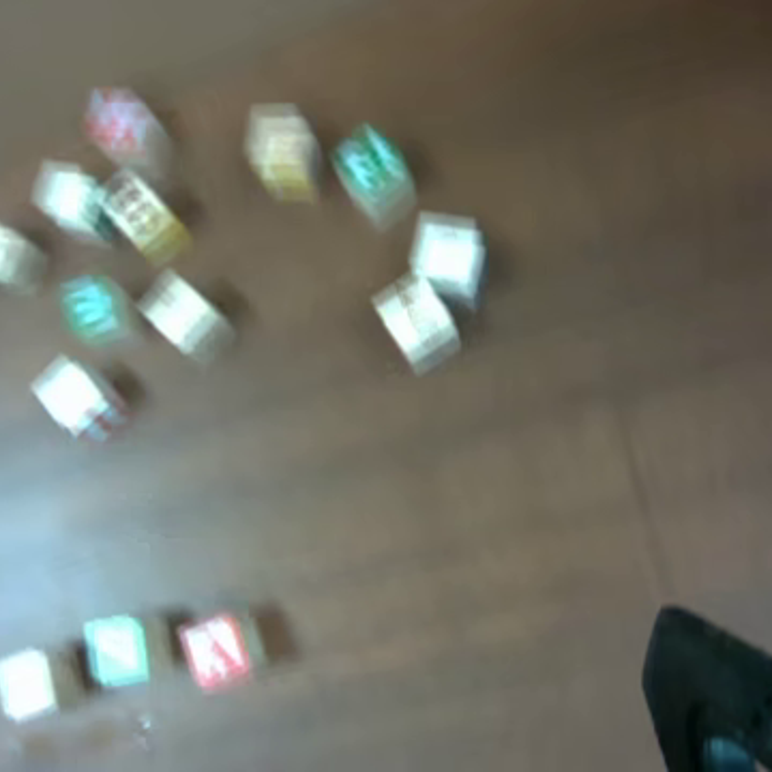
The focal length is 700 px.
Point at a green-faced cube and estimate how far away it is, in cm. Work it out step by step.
Location: (367, 159)
Endpoints: (348, 139), (404, 213)
Size in pixels = √((404 − 348)² + (213 − 139)²) = 93 px
Physical size ≈ 5.4 cm
Depth = focal length × physical size / size in pixels = 700 × 5.4 / 93 = 40.6 cm
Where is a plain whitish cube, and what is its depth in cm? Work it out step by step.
Location: (449, 247)
Endpoints: (413, 254), (481, 264)
Size in pixels = √((481 − 413)² + (264 − 254)²) = 69 px
Physical size ≈ 3.6 cm
Depth = focal length × physical size / size in pixels = 700 × 3.6 / 69 = 36.5 cm
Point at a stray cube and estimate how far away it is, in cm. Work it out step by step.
Location: (414, 314)
Endpoints: (393, 338), (445, 304)
Size in pixels = √((445 − 393)² + (338 − 304)²) = 62 px
Physical size ≈ 3.2 cm
Depth = focal length × physical size / size in pixels = 700 × 3.2 / 62 = 36.1 cm
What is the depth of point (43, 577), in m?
0.42
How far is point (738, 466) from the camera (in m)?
0.34
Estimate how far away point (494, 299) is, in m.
0.39
